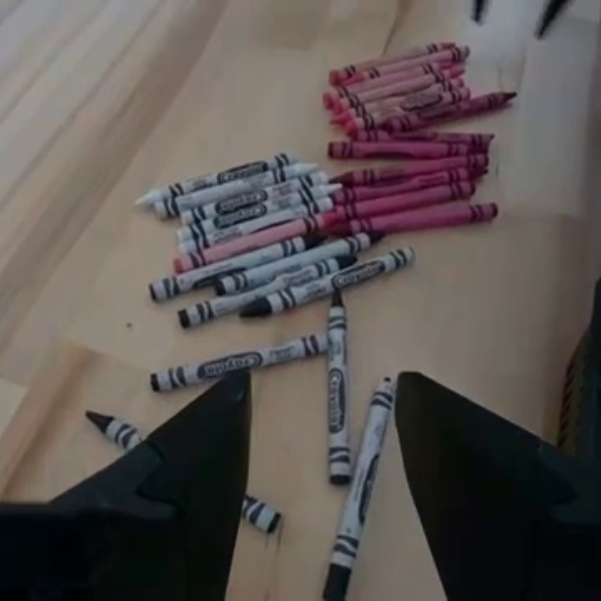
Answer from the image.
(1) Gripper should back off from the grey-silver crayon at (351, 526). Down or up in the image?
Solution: Up
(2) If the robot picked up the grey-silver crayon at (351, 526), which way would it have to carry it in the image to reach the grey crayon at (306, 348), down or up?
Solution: Up
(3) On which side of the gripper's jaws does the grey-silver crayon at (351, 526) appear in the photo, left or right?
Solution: Right
